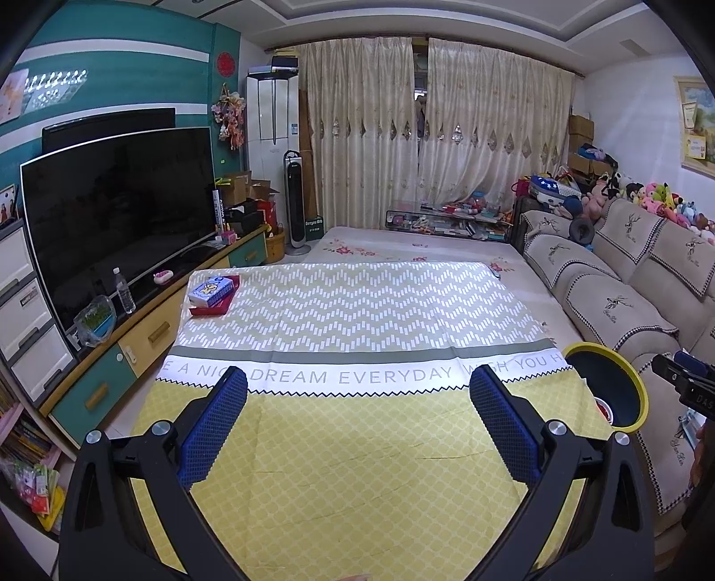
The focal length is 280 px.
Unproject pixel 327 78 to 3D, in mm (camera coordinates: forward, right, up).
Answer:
(2201, -284, 2251)

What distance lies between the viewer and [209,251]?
1.594 metres

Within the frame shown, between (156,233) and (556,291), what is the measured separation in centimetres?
249.7

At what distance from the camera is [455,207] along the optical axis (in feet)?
8.349

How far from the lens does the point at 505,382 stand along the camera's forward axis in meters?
0.296

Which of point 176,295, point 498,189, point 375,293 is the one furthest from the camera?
point 498,189

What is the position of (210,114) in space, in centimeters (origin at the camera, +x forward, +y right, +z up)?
(170.2, -121.6, 151.1)

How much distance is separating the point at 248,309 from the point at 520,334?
0.445m

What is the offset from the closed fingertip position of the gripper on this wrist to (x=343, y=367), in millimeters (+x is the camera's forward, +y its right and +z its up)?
(200, -14, -55)

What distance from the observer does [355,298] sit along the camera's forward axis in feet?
1.531

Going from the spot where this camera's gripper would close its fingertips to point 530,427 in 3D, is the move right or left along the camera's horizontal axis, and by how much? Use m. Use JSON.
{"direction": "right", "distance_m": 0.053}

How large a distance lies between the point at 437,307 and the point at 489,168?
8.723 ft

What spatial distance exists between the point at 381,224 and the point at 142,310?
2.375 meters

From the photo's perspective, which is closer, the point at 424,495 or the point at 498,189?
the point at 424,495

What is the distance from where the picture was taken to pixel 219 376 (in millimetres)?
307

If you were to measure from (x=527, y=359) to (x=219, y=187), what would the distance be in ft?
6.982

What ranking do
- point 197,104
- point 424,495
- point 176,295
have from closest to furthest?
1. point 424,495
2. point 176,295
3. point 197,104

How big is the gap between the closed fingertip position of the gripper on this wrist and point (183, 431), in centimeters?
8.5

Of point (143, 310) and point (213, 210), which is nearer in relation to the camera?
point (143, 310)

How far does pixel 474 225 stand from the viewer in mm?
2396

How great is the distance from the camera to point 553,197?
1.793 m

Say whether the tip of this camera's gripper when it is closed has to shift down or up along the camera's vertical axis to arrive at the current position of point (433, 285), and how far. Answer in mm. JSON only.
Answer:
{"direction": "up", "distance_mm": 52}

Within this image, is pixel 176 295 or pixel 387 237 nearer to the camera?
pixel 176 295

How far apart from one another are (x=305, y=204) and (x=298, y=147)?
58.3cm

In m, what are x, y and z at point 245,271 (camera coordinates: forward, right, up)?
(0.511, -0.216, 0.045)

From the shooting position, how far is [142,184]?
3.686 feet

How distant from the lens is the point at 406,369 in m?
0.326
